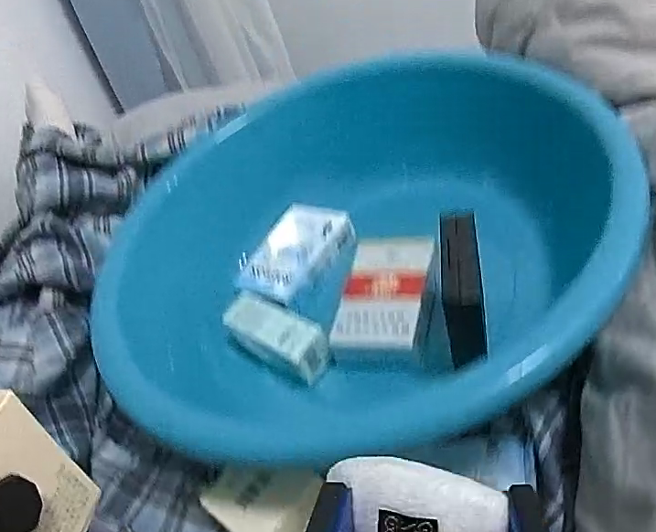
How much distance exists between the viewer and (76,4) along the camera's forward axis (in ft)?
2.719

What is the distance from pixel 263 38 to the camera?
1097 mm

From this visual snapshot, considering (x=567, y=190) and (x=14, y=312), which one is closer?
(x=567, y=190)

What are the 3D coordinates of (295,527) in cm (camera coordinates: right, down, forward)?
(-1.9, 12.7, 25.4)

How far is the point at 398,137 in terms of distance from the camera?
45.6 cm

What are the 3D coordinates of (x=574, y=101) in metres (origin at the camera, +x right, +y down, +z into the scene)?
(0.151, -0.110, 0.324)

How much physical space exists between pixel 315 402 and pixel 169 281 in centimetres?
13.9

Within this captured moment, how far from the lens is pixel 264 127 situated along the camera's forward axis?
0.455 m

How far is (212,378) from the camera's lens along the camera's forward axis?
0.373 m

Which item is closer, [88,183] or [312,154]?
[312,154]

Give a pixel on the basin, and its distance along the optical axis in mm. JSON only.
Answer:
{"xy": [514, 128], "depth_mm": 387}

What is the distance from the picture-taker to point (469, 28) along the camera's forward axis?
137.6 centimetres

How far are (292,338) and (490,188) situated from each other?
0.643ft

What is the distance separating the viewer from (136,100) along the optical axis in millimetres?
958

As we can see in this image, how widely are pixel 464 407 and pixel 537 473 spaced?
78 mm

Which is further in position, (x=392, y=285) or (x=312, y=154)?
(x=312, y=154)

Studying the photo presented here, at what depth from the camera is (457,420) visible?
0.202 metres

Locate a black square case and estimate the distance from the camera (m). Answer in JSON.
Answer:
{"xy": [458, 283], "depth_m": 0.281}

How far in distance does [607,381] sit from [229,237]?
304 mm
